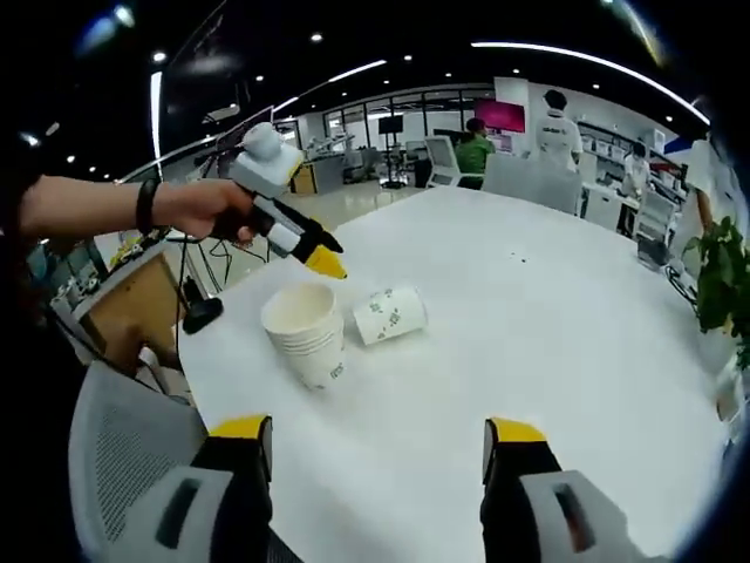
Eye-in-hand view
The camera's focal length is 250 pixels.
<question>A mislabeled point sits on the dark computer mouse although it was supposed to mark the paper cup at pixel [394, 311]. Is the mistake an offset to the left or right?</question>
<answer>left</answer>
<question>If the image is turned a quarter turn counterclockwise, does the paper cup end up lower or higher than the dark computer mouse?</question>
<answer>higher</answer>
<question>If the robot turns its camera a little to the left, does the monitor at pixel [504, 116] move toward the middle of the view?</question>
<answer>no</answer>
